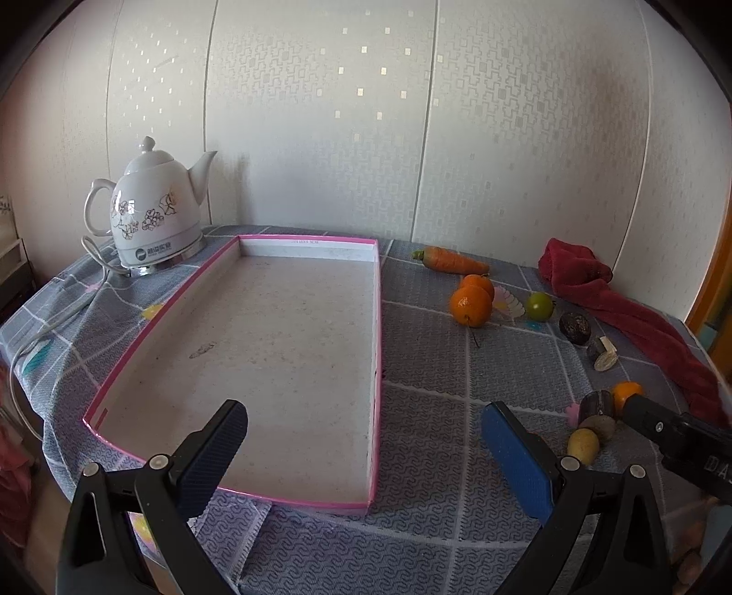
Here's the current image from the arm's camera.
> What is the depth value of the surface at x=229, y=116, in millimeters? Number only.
352
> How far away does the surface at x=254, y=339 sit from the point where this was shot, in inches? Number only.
8.7
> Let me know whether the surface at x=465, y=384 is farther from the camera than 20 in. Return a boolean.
false
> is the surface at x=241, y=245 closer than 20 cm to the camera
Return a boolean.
false
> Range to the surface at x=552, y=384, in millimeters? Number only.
203
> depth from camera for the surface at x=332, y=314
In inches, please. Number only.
10.1
